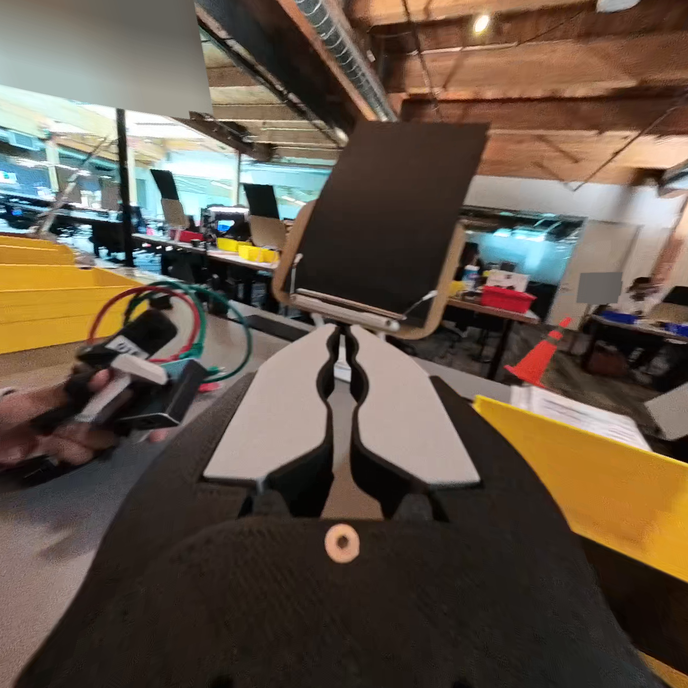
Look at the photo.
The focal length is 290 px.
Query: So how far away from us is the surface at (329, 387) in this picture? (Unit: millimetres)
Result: The surface at (329, 387) sits about 101 mm away.
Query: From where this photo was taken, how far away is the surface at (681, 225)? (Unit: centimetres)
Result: Somewhere near 470 cm.
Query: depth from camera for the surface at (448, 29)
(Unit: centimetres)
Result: The depth is 323 cm.
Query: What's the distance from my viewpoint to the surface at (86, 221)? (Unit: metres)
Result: 3.38 m from the camera.
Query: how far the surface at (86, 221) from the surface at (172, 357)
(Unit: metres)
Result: They're about 4.29 m apart.
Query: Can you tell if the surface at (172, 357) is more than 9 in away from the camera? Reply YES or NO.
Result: YES.
